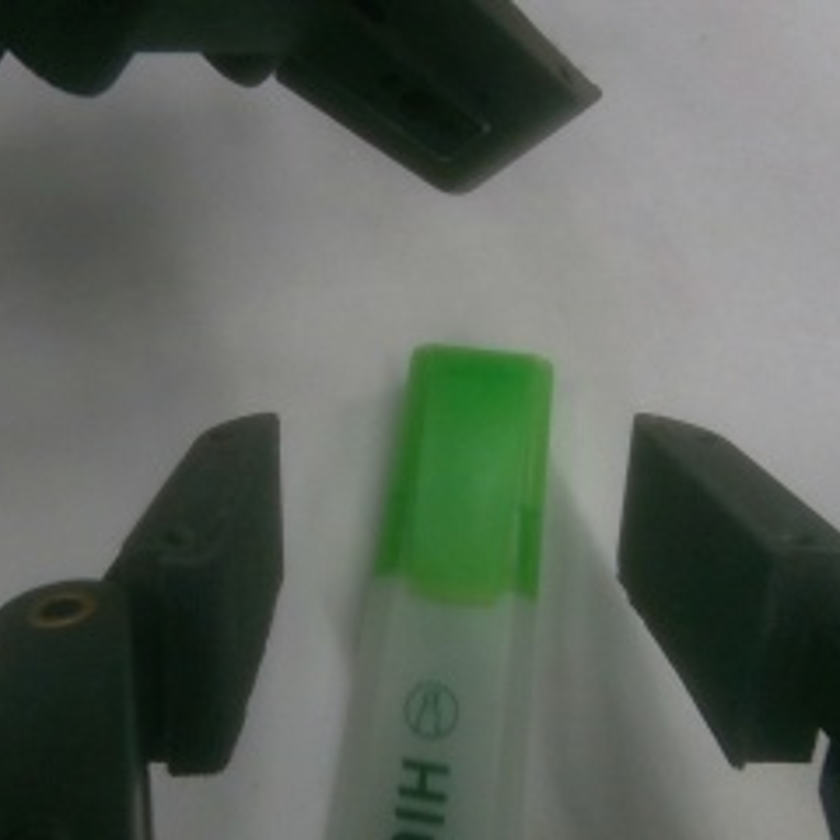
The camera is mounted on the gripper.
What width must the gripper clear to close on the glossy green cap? approx. 2.4 cm
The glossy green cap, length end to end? approx. 4.3 cm
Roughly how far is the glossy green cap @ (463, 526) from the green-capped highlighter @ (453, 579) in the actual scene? approx. 0.9 cm
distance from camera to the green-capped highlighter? approx. 11.9 cm
